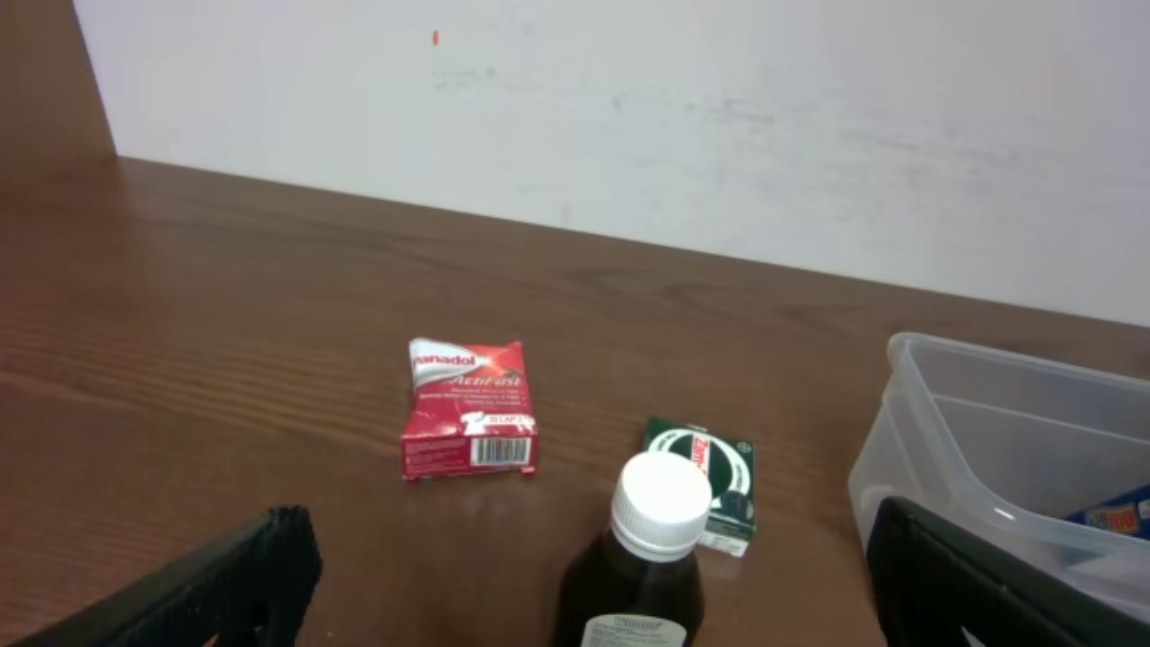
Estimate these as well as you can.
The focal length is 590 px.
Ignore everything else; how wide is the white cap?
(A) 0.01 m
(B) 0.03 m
(B) 0.03 m
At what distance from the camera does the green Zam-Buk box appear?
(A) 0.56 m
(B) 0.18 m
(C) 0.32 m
(C) 0.32 m
